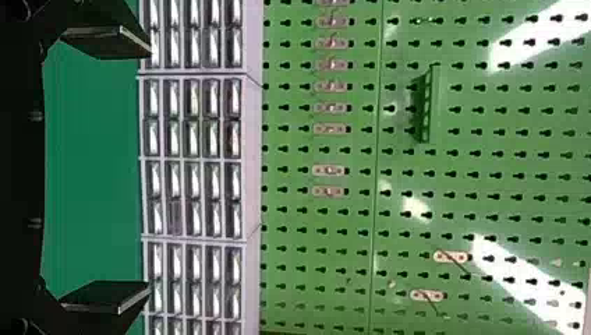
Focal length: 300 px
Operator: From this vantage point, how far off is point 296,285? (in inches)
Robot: It's 30.1 inches away.
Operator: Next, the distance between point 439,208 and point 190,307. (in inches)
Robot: 23.7 inches
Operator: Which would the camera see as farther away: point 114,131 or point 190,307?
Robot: Probably point 190,307.
